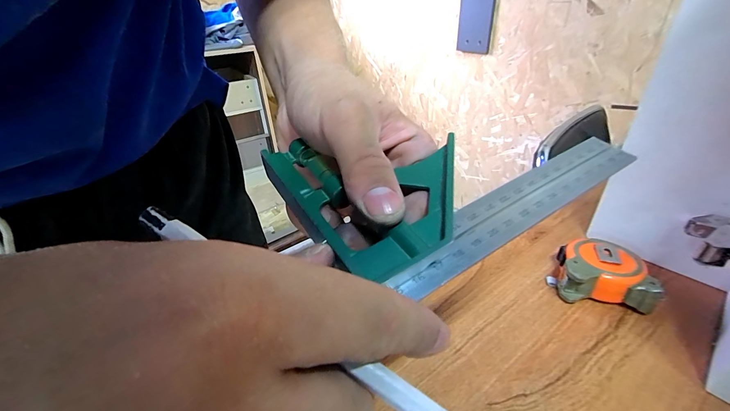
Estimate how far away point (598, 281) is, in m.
0.36
